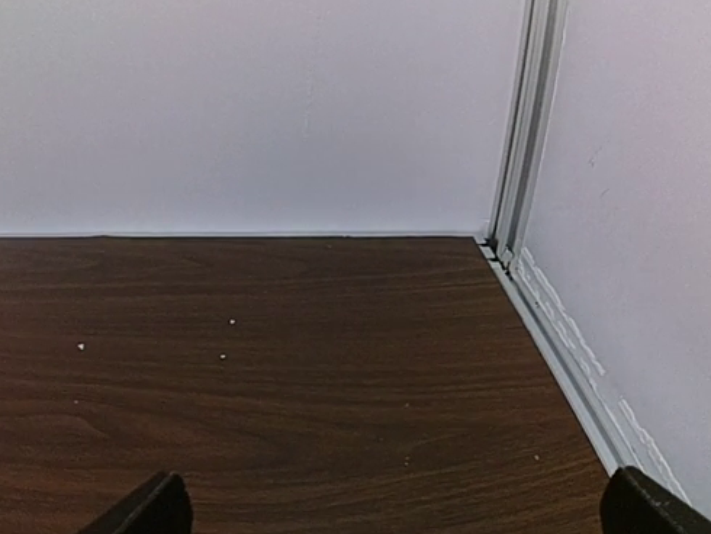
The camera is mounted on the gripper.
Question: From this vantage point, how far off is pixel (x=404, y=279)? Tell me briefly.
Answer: Maybe 41.7cm.

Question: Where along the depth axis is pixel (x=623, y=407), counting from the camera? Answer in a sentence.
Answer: It's about 29.7cm away.

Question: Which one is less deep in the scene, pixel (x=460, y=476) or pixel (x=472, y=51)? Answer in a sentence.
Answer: Pixel (x=460, y=476) is nearer.

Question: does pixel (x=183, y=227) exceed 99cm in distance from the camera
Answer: No

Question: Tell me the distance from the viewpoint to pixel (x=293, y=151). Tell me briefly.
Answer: Estimated at 44.6cm.

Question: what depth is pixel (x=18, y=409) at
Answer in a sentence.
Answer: It's roughly 25.6cm from the lens.

